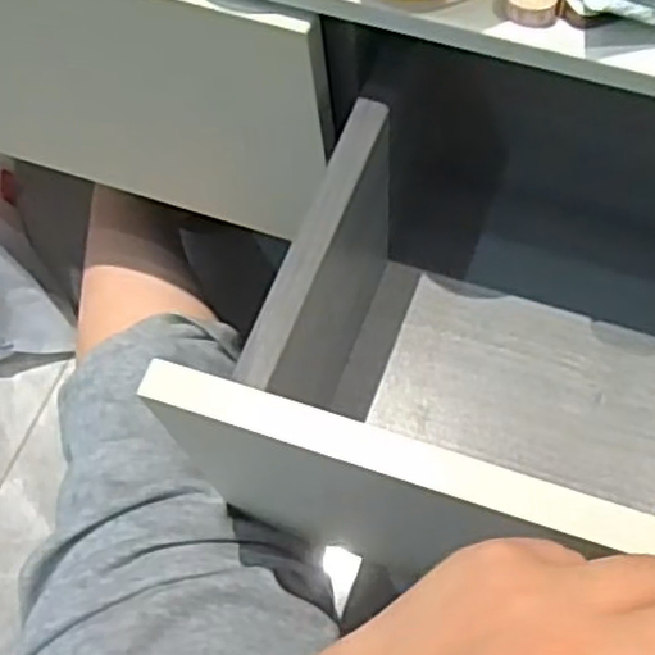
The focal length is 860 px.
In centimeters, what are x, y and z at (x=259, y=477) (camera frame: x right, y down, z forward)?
(-3.8, 8.8, 49.9)

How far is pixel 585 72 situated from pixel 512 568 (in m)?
0.272

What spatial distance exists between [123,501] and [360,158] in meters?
0.244

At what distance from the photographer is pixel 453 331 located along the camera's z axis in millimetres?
562

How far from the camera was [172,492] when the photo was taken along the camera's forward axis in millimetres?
523

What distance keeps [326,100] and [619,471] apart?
283mm

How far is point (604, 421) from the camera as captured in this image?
52.7cm

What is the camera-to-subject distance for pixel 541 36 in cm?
40.7

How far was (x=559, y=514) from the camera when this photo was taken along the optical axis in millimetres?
331

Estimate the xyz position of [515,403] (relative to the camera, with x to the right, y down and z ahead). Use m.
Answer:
(0.121, 0.049, 0.538)

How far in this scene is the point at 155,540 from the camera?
496 millimetres

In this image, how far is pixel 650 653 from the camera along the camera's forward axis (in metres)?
0.188

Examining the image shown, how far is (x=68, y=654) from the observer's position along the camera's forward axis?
1.477ft

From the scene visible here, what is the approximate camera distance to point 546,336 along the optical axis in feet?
1.823

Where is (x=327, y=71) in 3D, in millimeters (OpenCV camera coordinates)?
(1, -142, 490)
